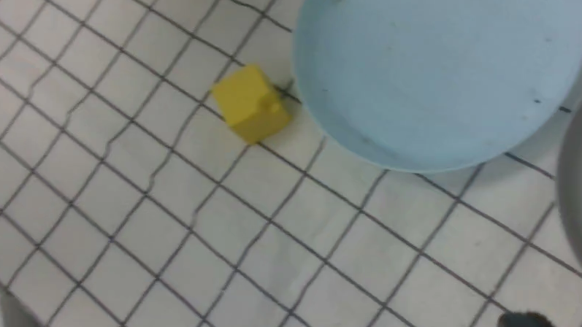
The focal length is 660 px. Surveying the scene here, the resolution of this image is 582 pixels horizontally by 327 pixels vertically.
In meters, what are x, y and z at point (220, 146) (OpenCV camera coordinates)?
(-0.050, -0.012, 0.473)

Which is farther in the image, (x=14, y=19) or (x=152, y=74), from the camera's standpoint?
(x=14, y=19)

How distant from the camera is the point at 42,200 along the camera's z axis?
51.8 cm

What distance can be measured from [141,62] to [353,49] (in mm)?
172

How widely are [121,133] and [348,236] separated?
0.201 meters

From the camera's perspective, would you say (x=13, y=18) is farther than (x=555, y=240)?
Yes

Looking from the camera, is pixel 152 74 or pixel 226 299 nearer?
pixel 226 299

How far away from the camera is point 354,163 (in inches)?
16.94

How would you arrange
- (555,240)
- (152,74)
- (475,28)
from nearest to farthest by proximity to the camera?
(555,240)
(475,28)
(152,74)

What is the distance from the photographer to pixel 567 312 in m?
0.353

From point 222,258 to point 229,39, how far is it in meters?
0.165

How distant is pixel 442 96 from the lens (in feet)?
1.381

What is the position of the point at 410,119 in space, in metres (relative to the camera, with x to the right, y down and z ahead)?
(0.077, -0.028, 0.424)

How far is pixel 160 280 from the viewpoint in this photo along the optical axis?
0.457 metres

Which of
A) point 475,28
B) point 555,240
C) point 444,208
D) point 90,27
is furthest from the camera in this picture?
point 90,27

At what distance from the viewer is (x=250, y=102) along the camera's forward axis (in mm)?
435

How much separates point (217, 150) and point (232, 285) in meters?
0.098

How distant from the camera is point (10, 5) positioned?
0.598 meters

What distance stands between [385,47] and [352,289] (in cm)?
16.4

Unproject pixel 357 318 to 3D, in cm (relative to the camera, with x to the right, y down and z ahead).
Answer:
(4.0, 9.4, 39.6)

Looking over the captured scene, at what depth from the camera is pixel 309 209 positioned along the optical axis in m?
0.431

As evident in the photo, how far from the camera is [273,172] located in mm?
450

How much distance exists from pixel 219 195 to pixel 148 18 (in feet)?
0.545
